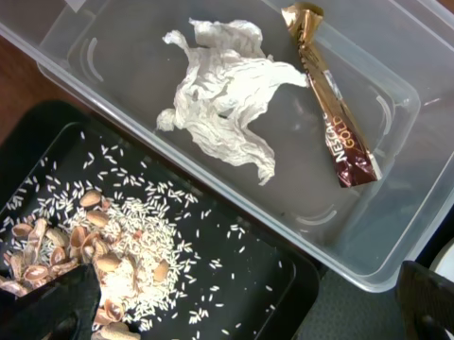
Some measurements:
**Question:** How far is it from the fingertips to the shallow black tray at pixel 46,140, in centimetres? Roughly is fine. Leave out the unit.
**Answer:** 25

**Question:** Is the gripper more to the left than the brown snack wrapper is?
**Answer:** Yes

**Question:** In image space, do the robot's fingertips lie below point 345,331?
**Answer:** No

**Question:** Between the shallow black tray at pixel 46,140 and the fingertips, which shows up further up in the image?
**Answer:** The shallow black tray at pixel 46,140

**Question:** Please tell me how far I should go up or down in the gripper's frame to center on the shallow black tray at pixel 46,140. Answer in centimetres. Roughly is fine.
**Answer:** down 2

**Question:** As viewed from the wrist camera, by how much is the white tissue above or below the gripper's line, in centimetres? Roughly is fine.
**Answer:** up 3

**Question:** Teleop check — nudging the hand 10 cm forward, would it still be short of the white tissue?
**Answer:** Yes

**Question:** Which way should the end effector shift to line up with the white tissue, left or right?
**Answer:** left

